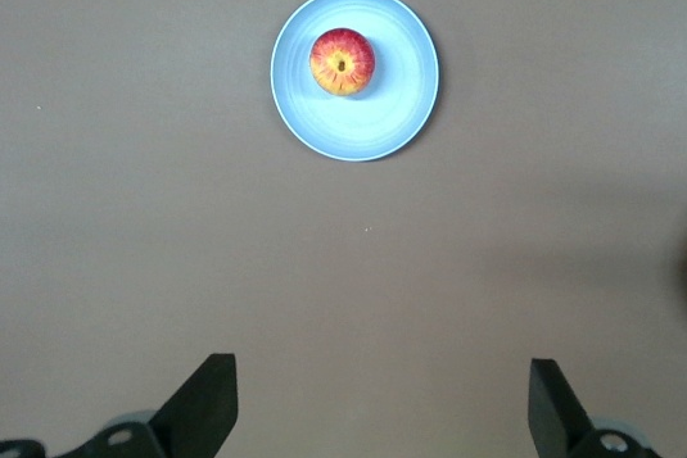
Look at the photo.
If each were laid down on its own shelf, which would need the longer shelf, the apple seen at (340,62) or the blue plate seen at (364,126)? The blue plate
Is a small cleared corner of the counter enough for the apple seen at (340,62) if it's enough for the blue plate seen at (364,126)? Yes
